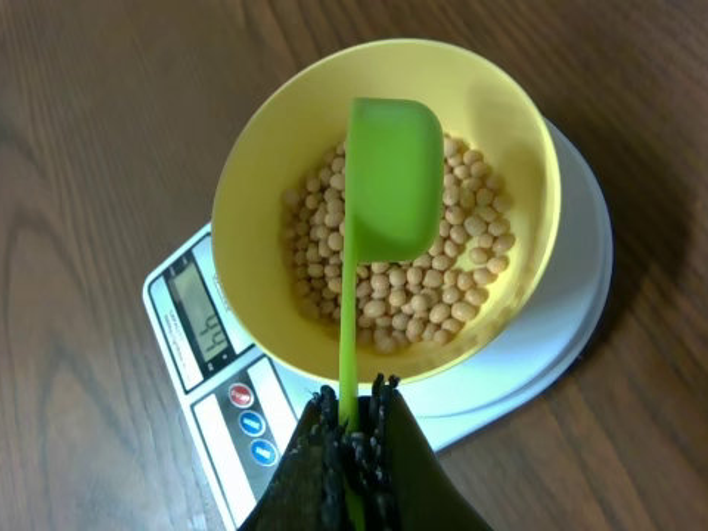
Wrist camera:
> Compare pixel [471, 70] with pixel [609, 474]: which one is closer to the camera? Tell me briefly.
Should be pixel [471, 70].
> Compare pixel [220, 235] with pixel [238, 130]: which one is closer to the camera? Tell me briefly.
Should be pixel [220, 235].
> Compare pixel [98, 509] with pixel [480, 111]: which one is closer to the camera? Tell me briefly.
Should be pixel [480, 111].
> Let me check the distance from pixel [400, 126] to pixel [471, 70]. In centimetres, please. Tell me briefly.
Around 6.0 cm, point to point.
